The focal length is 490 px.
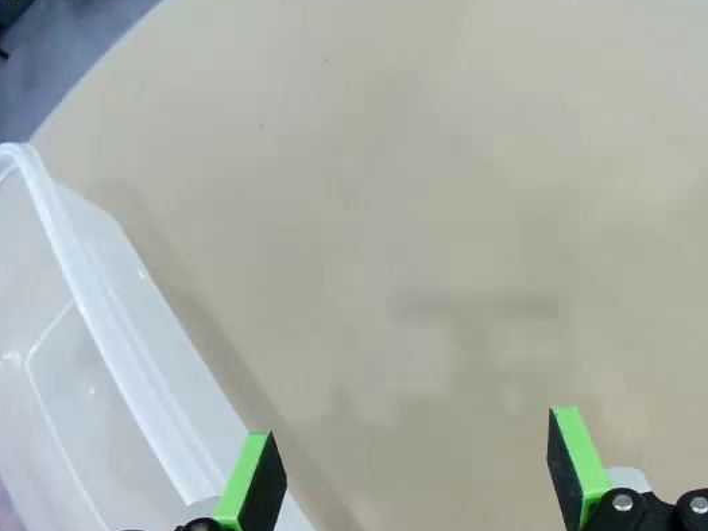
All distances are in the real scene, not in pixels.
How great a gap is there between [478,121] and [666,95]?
0.386ft

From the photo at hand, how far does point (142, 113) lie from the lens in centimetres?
31.9

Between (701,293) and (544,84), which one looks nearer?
(701,293)

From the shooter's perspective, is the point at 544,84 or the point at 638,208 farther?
the point at 544,84

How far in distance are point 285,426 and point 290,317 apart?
0.061m

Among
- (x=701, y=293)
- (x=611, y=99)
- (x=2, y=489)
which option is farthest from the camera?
(x=2, y=489)

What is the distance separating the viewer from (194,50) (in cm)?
31.7

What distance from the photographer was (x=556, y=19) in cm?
25.6

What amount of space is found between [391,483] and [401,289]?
10.3 centimetres

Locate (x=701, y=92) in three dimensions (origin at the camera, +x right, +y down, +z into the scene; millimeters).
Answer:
(206, -107, 227)

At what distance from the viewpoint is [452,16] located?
0.894 ft

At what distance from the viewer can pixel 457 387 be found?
0.238 m

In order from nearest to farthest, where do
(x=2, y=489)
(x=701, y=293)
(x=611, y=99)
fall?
(x=701, y=293) < (x=611, y=99) < (x=2, y=489)

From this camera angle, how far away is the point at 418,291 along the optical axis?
0.251 metres

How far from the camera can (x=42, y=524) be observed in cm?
29.1

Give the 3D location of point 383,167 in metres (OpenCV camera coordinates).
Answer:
(0.016, -0.054, 0.267)

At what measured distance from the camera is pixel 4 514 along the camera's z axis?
26.9 centimetres

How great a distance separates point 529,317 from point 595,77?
0.145 meters

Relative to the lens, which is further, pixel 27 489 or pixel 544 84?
pixel 27 489

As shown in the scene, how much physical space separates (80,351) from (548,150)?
0.322 metres

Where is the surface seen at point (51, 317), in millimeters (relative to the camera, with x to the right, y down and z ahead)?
(-222, 35, 310)

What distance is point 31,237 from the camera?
316 mm

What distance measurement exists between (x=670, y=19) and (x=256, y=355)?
332mm
